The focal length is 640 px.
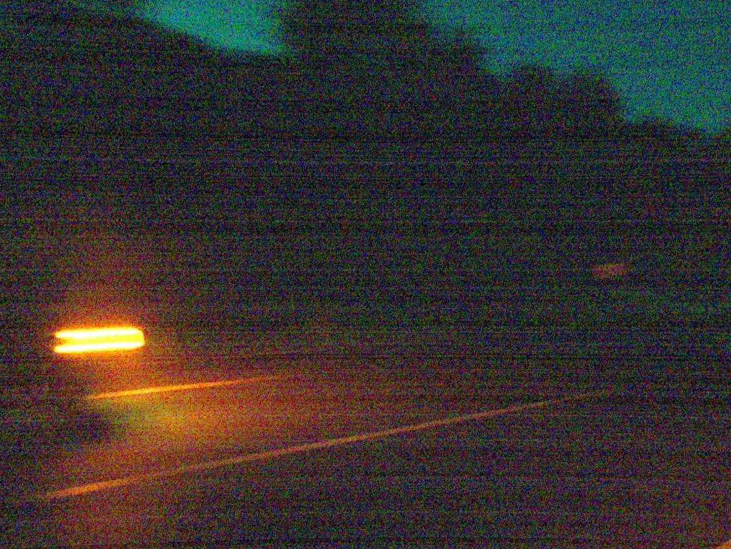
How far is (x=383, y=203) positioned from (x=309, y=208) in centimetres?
404

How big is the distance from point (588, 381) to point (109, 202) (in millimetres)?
16333

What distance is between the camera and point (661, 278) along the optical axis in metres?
32.2

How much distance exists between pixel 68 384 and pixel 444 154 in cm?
2575

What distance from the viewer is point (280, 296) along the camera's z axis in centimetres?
1844

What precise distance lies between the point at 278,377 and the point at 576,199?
26.1m

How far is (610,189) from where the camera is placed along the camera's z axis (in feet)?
119

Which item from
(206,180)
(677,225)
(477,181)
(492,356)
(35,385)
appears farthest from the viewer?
(677,225)

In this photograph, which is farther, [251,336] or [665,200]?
[665,200]

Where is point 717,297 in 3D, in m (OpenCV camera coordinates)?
(15.83, 0.99, 27.44)

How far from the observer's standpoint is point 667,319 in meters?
22.7

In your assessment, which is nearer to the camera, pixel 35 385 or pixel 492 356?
pixel 35 385

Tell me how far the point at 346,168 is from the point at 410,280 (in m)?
7.94

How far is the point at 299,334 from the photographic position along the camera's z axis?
49.5 ft

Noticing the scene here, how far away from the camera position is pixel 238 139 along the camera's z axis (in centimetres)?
2522

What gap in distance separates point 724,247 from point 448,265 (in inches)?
970

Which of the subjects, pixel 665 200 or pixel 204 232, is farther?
pixel 665 200

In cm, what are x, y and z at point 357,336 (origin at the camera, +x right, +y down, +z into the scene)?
(-17, 145, 1572)

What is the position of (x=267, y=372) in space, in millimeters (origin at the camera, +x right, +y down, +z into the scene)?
(-1566, 1522, 10527)

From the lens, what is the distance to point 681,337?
631 inches

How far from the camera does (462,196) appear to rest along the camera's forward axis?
30961 millimetres

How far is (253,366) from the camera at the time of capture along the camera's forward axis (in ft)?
36.6

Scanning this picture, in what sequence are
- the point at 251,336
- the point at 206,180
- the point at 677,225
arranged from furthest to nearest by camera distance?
the point at 677,225 → the point at 206,180 → the point at 251,336
